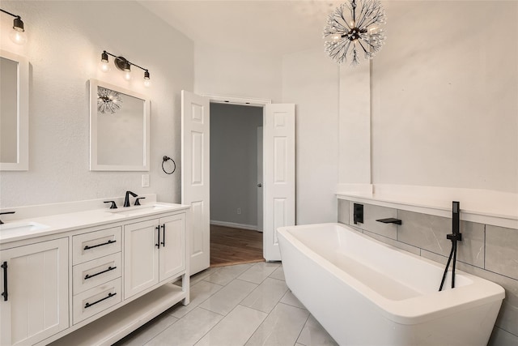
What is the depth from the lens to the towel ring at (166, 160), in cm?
262.8
